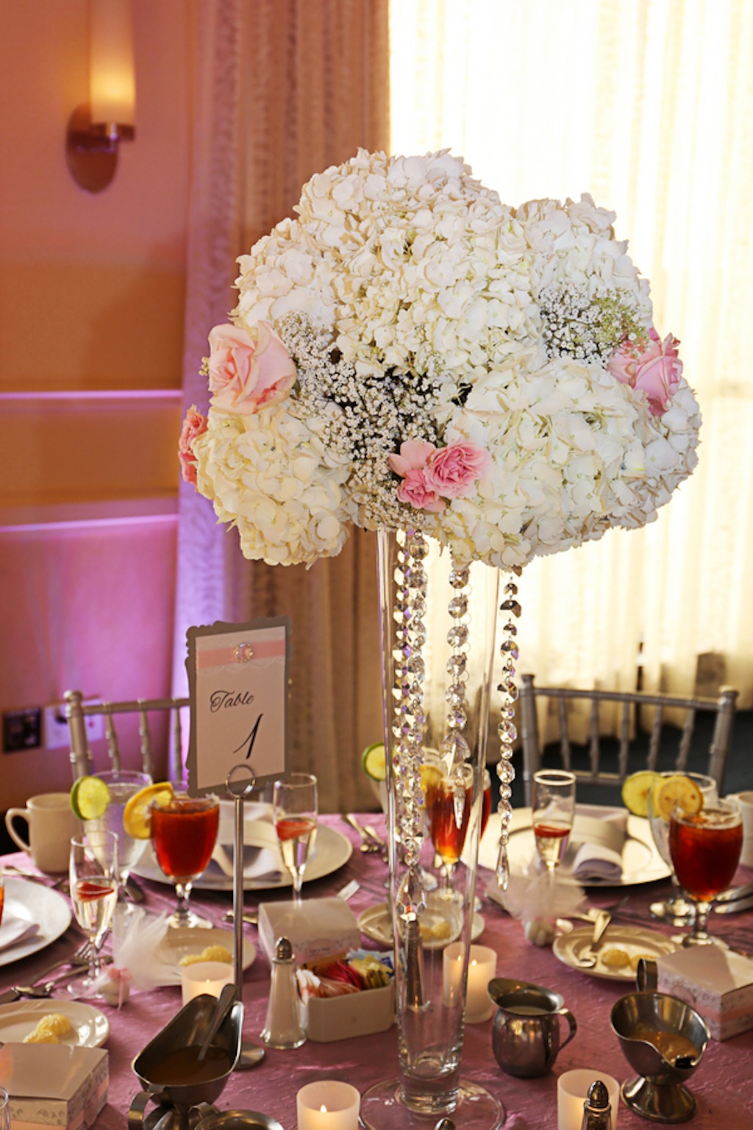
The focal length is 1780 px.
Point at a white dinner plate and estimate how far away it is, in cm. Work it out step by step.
Location: (219, 880)
Endpoints: (135, 874), (350, 855)
Size in the image = sqrt((350 - 135)^2 + (874 - 855)^2) = 216 px
True size: about 27.3 cm
Depth = focal length * true size / size in the image = 1780 * 27.3 / 216 = 225.0 cm
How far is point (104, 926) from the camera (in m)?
1.953
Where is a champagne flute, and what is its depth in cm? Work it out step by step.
Location: (93, 897)
Endpoints: (88, 995), (96, 832)
Size in the image = sqrt((96 - 88)^2 + (995 - 832)^2) = 163 px
True size: about 18.0 cm
Depth = focal length * true size / size in the image = 1780 * 18.0 / 163 = 196.6 cm
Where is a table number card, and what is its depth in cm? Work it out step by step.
Location: (236, 702)
Endpoints: (223, 794), (247, 623)
Size in the image = sqrt((247 - 223)^2 + (794 - 623)^2) = 173 px
True size: about 17.8 cm
Depth = focal length * true size / size in the image = 1780 * 17.8 / 173 = 183.1 cm
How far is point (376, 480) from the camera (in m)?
1.610
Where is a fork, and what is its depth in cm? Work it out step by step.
Location: (254, 914)
Endpoints: (223, 920), (359, 887)
Size in the image = sqrt((359 - 223)^2 + (920 - 887)^2) = 140 px
True size: about 17.2 cm
Depth = focal length * true size / size in the image = 1780 * 17.2 / 140 = 218.7 cm
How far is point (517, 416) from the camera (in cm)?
155.7
